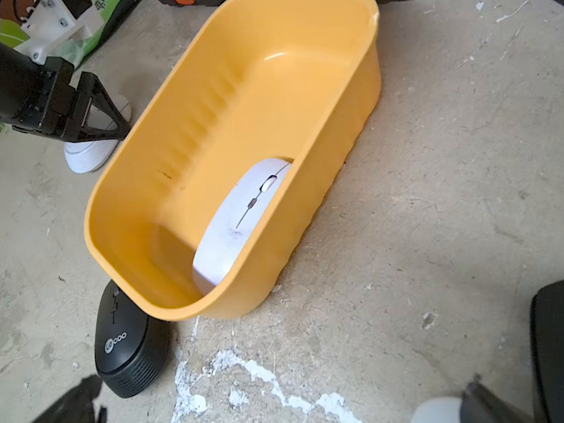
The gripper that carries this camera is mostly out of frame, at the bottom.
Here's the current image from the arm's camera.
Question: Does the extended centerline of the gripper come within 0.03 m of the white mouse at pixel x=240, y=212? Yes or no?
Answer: no

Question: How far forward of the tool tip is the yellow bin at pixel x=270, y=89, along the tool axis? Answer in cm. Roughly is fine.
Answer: Something like 29 cm.

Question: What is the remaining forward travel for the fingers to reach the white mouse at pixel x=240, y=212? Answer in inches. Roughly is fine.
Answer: 7 in ahead.

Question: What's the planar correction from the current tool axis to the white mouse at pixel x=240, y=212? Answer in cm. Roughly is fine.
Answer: It's 3 cm to the left and 4 cm down in the gripper's frame.

